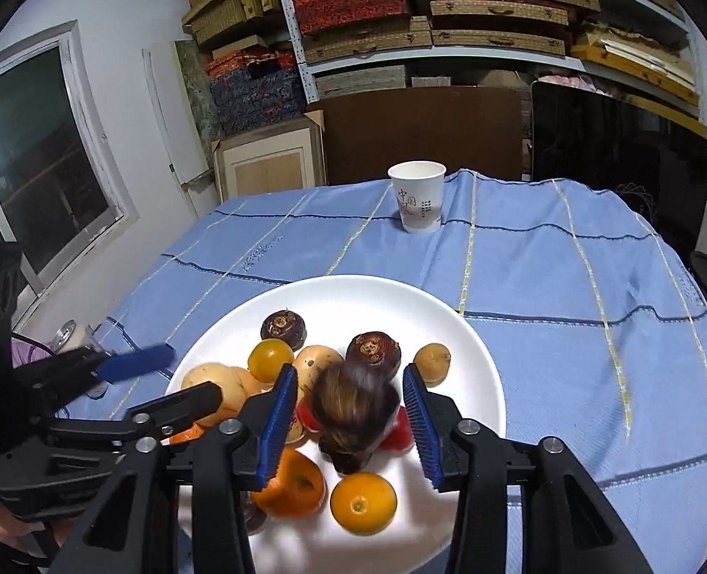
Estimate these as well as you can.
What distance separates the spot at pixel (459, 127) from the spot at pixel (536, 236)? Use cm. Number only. 87.0
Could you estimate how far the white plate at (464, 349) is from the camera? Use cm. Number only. 19.8
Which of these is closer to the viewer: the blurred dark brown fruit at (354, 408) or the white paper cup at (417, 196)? blurred dark brown fruit
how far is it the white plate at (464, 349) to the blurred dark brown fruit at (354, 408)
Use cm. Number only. 10.7
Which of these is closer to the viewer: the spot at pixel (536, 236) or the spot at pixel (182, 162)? spot at pixel (536, 236)
